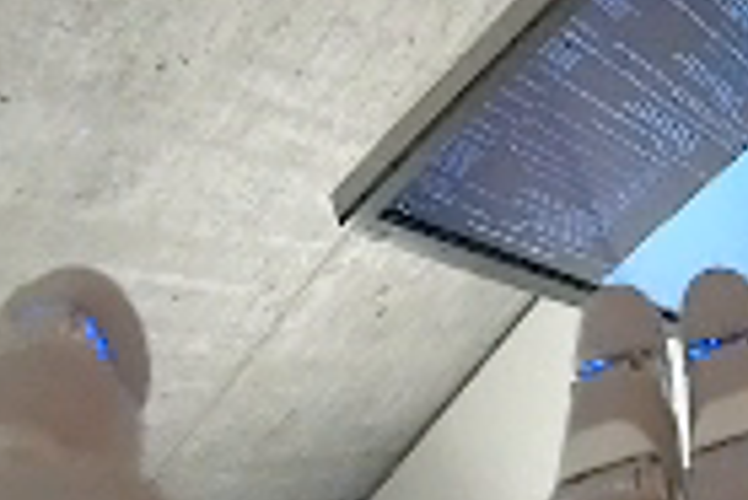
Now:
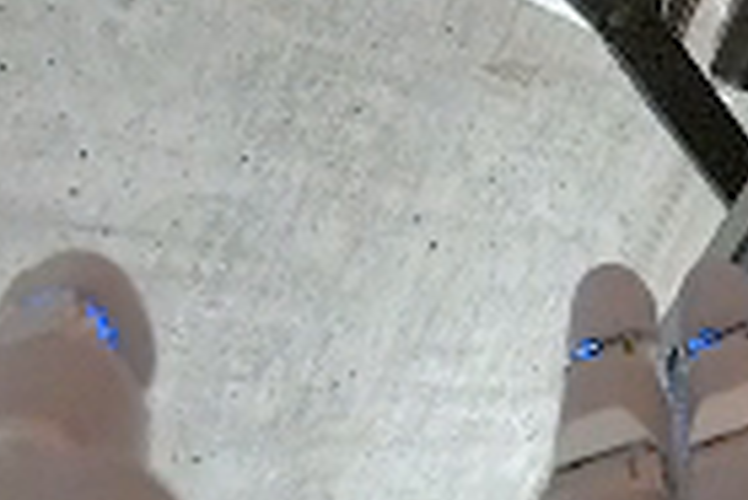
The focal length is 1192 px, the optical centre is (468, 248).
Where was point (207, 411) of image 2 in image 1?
[23, 53]
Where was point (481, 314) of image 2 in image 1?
[327, 40]
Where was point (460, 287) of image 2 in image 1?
[311, 4]
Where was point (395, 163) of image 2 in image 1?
out of view
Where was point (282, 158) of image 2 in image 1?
out of view
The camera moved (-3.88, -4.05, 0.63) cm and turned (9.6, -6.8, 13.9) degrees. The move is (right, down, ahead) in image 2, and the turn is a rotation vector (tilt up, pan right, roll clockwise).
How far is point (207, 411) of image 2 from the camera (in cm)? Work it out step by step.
Match in image 1: (23, 53)
Lens distortion: small, but non-square pixels can throw off triangulation
Depth ≈ 131.3 cm
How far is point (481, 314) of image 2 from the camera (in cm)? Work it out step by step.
Match in image 1: (327, 40)
Lens distortion: small, but non-square pixels can throw off triangulation
Depth ≈ 158.0 cm
